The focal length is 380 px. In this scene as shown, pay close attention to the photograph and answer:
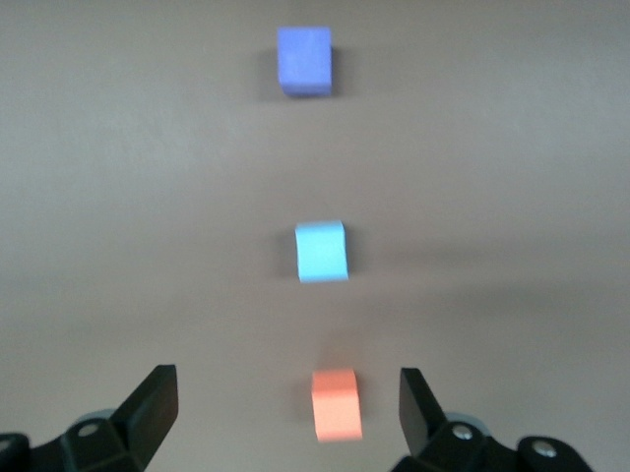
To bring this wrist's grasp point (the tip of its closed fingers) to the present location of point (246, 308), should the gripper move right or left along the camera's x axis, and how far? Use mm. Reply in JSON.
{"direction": "left", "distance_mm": 90}

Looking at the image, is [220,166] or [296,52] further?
[220,166]

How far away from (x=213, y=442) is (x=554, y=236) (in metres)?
0.583

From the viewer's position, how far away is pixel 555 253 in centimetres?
52.6

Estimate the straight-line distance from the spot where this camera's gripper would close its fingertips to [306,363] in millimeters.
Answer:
412

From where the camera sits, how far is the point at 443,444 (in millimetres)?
101

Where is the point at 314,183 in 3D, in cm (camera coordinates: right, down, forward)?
(-0.4, -7.3, 51.4)

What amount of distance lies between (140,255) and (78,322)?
14.0 cm

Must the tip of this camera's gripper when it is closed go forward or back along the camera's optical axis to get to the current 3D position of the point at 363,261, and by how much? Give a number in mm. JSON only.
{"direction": "forward", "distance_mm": 367}

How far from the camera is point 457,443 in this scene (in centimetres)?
10.0

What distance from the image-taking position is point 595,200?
51.4 cm

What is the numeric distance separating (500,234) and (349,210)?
0.691 feet

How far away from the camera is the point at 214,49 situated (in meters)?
0.487

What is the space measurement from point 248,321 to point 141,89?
0.344 m

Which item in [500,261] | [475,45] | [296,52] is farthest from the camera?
[500,261]

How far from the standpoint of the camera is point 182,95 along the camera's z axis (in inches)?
19.54

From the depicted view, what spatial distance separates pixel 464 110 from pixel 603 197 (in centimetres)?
22.7

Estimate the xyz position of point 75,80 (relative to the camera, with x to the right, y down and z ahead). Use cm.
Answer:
(-31.7, -20.6, 49.4)

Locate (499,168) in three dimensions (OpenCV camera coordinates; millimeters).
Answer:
(244, -93, 508)

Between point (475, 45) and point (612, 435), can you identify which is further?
point (612, 435)

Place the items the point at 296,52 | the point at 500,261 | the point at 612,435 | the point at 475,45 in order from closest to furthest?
the point at 296,52
the point at 475,45
the point at 500,261
the point at 612,435

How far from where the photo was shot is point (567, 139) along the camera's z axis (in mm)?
501

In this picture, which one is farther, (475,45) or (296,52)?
(475,45)

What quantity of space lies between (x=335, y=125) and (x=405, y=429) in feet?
1.390

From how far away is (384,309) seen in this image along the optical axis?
542mm

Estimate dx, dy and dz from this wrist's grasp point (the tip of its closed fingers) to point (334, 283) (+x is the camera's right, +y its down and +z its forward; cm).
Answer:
(3.4, 0.5, 37.3)

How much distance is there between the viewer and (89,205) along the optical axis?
1.707ft
